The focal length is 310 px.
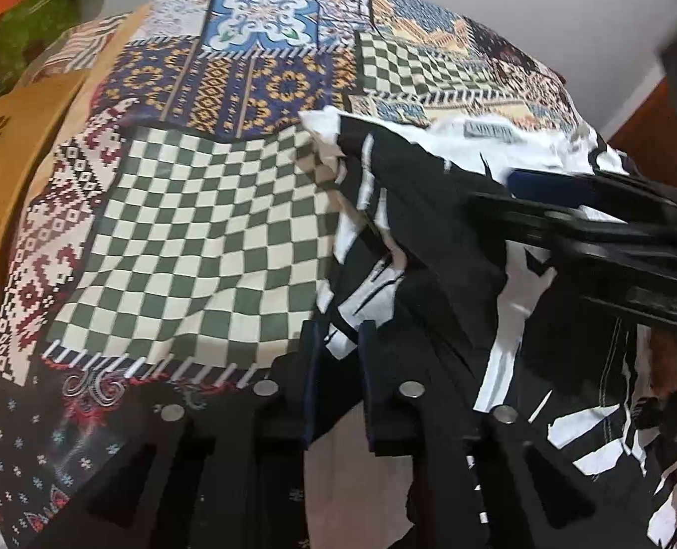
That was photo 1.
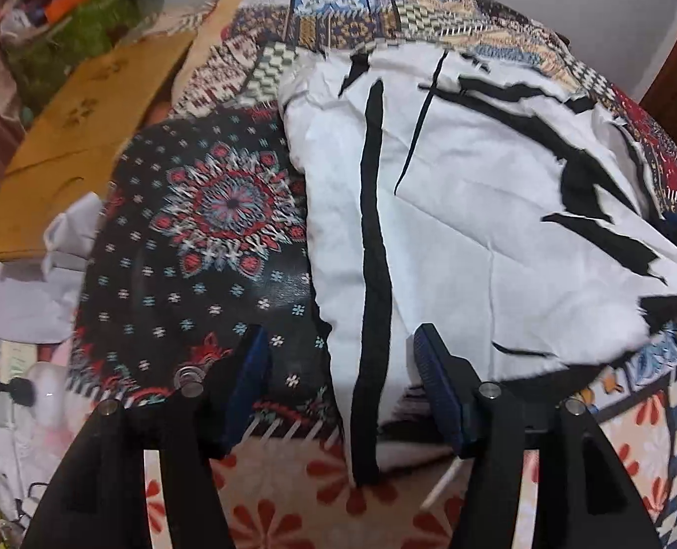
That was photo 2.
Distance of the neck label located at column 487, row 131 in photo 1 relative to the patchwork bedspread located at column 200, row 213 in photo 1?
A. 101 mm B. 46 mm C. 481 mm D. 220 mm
D
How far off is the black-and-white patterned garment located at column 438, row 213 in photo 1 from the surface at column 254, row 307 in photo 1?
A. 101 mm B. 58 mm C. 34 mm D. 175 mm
A
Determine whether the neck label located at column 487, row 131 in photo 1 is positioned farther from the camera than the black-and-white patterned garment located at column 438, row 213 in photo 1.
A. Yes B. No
A
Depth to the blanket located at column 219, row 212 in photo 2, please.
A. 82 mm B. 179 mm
B
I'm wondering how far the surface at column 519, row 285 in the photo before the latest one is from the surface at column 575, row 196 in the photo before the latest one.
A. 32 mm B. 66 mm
B
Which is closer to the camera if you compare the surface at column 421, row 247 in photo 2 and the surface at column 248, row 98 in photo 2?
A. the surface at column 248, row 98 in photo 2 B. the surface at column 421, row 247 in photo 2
B
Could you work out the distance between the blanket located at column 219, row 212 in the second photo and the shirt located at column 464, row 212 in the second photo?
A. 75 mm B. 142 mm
B
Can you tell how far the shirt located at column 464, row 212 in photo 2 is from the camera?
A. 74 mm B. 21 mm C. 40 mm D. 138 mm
D
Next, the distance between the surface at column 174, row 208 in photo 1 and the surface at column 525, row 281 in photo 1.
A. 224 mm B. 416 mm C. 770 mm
A
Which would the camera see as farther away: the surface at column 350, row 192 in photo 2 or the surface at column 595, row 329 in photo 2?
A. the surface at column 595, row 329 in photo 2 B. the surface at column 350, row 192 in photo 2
B
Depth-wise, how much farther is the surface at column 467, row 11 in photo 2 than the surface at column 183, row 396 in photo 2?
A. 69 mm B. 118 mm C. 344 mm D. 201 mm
C
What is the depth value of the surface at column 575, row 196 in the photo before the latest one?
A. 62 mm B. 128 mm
B
